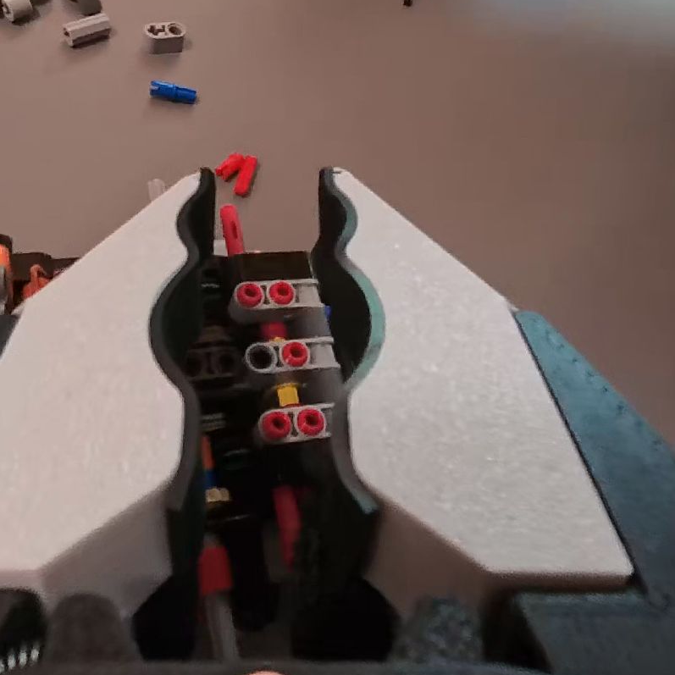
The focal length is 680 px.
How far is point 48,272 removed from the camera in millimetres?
152

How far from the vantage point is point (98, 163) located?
8.00 inches

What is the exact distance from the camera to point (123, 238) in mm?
105

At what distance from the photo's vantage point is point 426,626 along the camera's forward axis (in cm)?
6.3

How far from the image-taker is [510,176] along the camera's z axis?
0.269m
